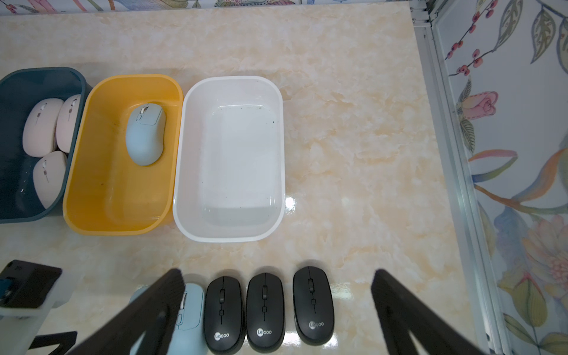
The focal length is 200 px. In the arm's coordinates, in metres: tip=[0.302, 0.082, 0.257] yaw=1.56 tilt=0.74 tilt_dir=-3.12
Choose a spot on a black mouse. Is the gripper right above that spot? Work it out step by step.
Black mouse: pixel (265, 291)
Where the gripper would land: (281, 246)
Gap right in the picture ≈ -0.024 m
Gap up in the picture ≈ -0.059 m
Picture right, in the arm's axes = (cos(yaw), sin(yaw)) = (cos(1.56), sin(1.56)) = (0.011, 1.000)
Picture up, in the arm's axes = (-sin(yaw), cos(yaw)) = (-1.000, 0.011)
Move = gap right × picture right + gap up × picture up = -0.024 × (0.011, 1.000) + (-0.059) × (-1.000, 0.011) = (0.059, -0.025) m
Target = tip + move = (0.302, 0.082) + (0.059, -0.025) = (0.361, 0.057) m
Distance to move = √(0.059² + (-0.025)²) = 0.064 m
Lined up (within 0.02 m)? 0.064 ≥ 0.02, so no
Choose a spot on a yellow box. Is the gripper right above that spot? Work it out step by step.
Yellow box: pixel (119, 195)
Where the gripper would land: (281, 246)
Gap right in the picture ≈ -0.292 m
Gap up in the picture ≈ 0.076 m
Picture right, in the arm's axes = (cos(yaw), sin(yaw)) = (cos(1.56), sin(1.56)) = (0.011, 1.000)
Picture up, in the arm's axes = (-sin(yaw), cos(yaw)) = (-1.000, 0.011)
Move = gap right × picture right + gap up × picture up = -0.292 × (0.011, 1.000) + 0.076 × (-1.000, 0.011) = (-0.079, -0.291) m
Target = tip + move = (0.302, 0.082) + (-0.079, -0.291) = (0.223, -0.209) m
Distance to move = √((-0.079)² + (-0.291)²) = 0.302 m
Lined up (within 0.02 m)? 0.302 ≥ 0.02, so no
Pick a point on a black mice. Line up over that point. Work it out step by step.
Black mice: pixel (314, 317)
Where the gripper would land: (281, 246)
Gap right in the picture ≈ 0.048 m
Gap up in the picture ≈ -0.086 m
Picture right, in the arm's axes = (cos(yaw), sin(yaw)) = (cos(1.56), sin(1.56)) = (0.011, 1.000)
Picture up, in the arm's axes = (-sin(yaw), cos(yaw)) = (-1.000, 0.011)
Move = gap right × picture right + gap up × picture up = 0.048 × (0.011, 1.000) + (-0.086) × (-1.000, 0.011) = (0.087, 0.047) m
Target = tip + move = (0.302, 0.082) + (0.087, 0.047) = (0.389, 0.129) m
Distance to move = √(0.087² + 0.047²) = 0.099 m
Lined up already (within 0.02 m)? 0.099 ≥ 0.02, so no
